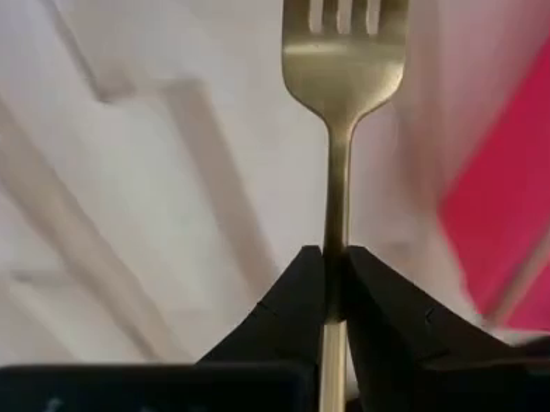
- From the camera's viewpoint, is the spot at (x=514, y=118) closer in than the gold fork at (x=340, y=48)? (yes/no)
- no
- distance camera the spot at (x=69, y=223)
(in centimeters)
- about 22.5cm
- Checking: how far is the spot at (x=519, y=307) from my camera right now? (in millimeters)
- about 220mm
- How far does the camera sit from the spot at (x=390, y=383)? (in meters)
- about 0.071m
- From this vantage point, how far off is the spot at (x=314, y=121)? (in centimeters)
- about 21.2cm
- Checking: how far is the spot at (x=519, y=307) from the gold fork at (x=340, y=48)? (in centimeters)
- about 18.7cm
